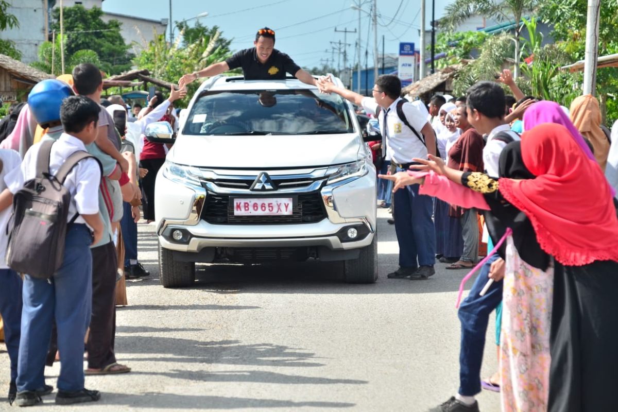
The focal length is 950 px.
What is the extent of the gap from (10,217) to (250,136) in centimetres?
407

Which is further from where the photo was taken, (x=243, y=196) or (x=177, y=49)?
(x=177, y=49)

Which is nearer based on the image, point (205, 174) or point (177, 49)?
point (205, 174)

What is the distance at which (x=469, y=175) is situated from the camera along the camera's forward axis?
4770mm

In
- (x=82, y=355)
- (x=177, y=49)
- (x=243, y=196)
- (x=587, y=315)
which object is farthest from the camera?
(x=177, y=49)

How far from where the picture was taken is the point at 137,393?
575cm

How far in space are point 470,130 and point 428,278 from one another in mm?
1666

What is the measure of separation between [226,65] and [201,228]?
256 centimetres

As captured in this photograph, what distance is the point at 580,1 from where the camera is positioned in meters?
20.1

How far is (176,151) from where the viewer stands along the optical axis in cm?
932

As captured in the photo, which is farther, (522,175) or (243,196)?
(243,196)

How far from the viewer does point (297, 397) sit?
5.64m

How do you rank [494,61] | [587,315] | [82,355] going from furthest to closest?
[494,61] → [82,355] → [587,315]

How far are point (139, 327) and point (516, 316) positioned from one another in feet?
12.8

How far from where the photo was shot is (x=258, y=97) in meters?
10.2

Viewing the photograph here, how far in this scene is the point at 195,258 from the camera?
9125mm

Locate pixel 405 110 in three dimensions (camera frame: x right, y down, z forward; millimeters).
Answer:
(984, -974, 9711)

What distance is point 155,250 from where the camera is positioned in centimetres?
1279

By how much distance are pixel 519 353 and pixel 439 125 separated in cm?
1040

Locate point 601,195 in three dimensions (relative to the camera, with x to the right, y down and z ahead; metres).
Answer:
(1.39, -0.05, 4.52)

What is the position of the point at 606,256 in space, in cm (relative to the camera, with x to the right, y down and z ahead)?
(139, 23, 445)

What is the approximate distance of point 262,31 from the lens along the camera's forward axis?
10617 millimetres

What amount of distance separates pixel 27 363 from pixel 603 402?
3103mm
